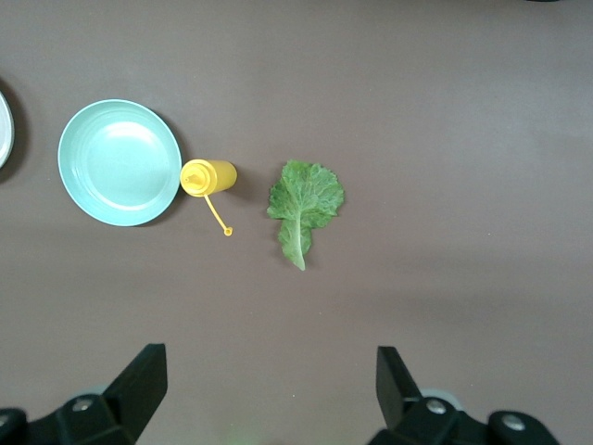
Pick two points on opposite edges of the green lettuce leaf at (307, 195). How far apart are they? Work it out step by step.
Real span ~ 13.8 cm
Opposite edges: (280, 241), (324, 168)
Span in pixels = sqrt((324 - 280)**2 + (241 - 168)**2) = 85 px
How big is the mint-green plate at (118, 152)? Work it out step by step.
Real span ~ 19.9 cm
Opposite edges: (119, 99), (119, 225)
Span in pixels = 225 - 99 = 126 px
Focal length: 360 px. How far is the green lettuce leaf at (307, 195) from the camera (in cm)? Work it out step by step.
Depth = focal length * real span / span in pixels = 360 * 13.8 / 85 = 58.4 cm
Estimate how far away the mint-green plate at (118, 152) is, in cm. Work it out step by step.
Depth = focal length * real span / span in pixels = 360 * 19.9 / 126 = 56.9 cm
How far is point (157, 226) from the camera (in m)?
0.609
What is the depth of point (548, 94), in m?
0.555
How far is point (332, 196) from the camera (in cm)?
58.5
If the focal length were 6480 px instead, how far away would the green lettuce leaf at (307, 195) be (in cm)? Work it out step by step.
Depth = focal length * real span / span in pixels = 6480 * 13.8 / 85 = 1052.0 cm
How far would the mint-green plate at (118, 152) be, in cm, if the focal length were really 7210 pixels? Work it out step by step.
Depth = focal length * real span / span in pixels = 7210 * 19.9 / 126 = 1138.7 cm
